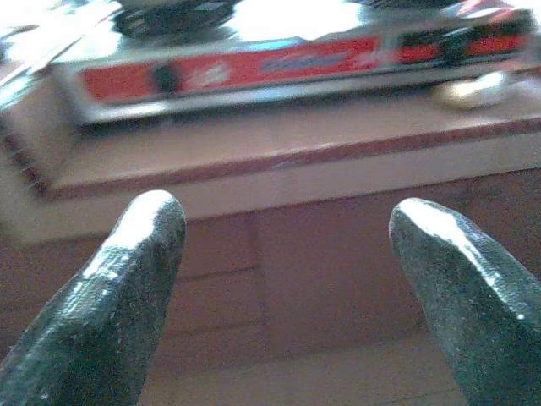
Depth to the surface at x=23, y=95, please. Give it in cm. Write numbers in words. thirty-six centimetres
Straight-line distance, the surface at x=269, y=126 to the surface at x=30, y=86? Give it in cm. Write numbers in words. twenty-seven centimetres
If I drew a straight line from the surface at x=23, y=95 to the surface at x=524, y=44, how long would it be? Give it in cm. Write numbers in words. sixty-three centimetres
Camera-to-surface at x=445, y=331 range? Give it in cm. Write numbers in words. eight centimetres
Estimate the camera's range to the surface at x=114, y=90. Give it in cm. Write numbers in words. forty-four centimetres
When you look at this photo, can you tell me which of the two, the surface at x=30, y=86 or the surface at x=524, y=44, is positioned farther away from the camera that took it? the surface at x=524, y=44
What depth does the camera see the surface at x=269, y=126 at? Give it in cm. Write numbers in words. forty-four centimetres
